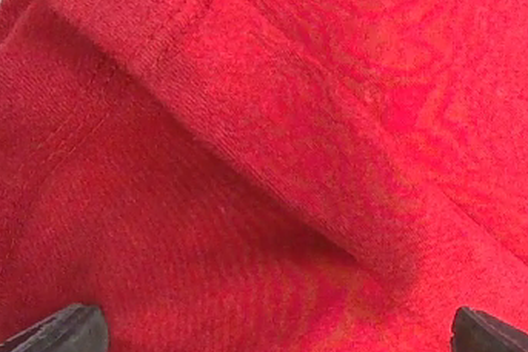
how far in front of the tool tip is the red cloth at pixel <274, 119>, along the approach
No need to be exact. Spell it out.
Twenty-nine millimetres.
